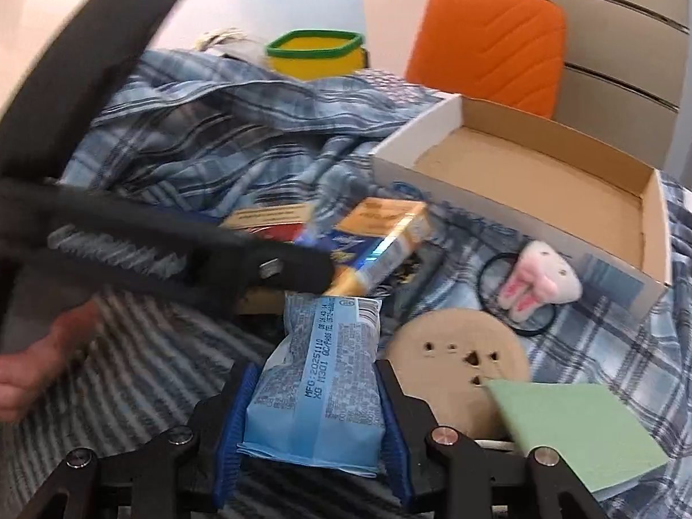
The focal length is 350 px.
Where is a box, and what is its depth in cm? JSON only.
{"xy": [534, 176], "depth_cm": 27.3}
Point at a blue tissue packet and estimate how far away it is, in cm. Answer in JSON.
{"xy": [313, 412], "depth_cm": 9.0}
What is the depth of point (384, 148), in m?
0.264
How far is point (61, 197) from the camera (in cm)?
6.9
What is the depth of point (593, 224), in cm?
22.2
